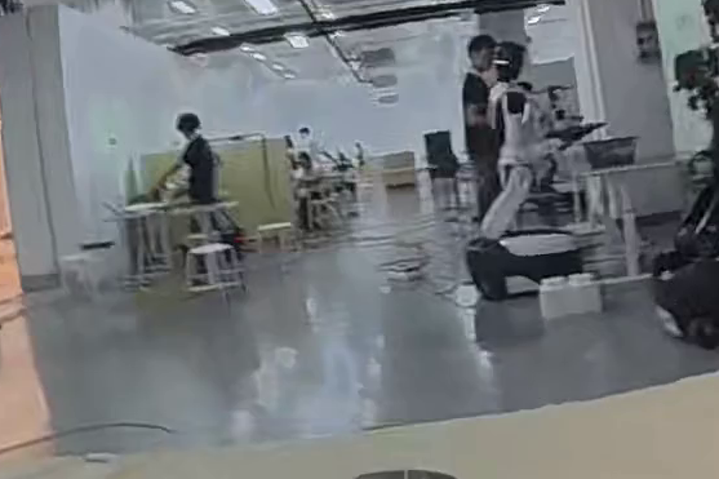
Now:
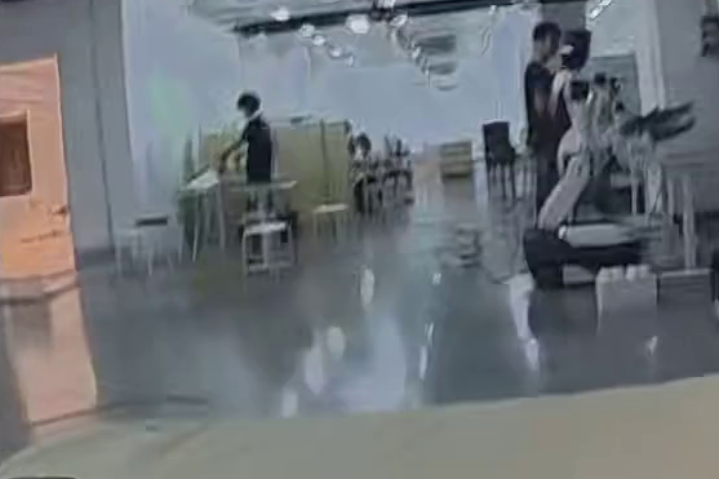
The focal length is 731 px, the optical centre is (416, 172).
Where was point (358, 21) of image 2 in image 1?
[296, 36]
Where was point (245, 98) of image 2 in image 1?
[185, 119]
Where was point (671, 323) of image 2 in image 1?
[616, 330]
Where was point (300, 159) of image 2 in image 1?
[242, 178]
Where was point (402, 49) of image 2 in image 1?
[341, 63]
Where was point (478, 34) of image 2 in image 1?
[417, 45]
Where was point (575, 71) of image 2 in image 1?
[510, 83]
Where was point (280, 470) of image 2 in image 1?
out of view
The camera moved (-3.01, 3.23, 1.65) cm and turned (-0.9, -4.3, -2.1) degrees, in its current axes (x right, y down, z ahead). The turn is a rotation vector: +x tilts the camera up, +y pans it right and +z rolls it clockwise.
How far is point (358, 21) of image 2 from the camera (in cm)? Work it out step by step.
Match in image 1: (296, 36)
Lens distortion: small
With the camera's turn undone = (296, 36) rotated by (0.9, 4.3, 2.1) degrees = (357, 22)
Shift in x = 357 − 358 = -1 px, too small to triangulate
Depth by eye ≈ 769.1 cm
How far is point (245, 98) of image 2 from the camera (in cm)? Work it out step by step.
Match in image 1: (185, 119)
Lens distortion: too large to triangulate
Depth by eye ≈ 715.0 cm
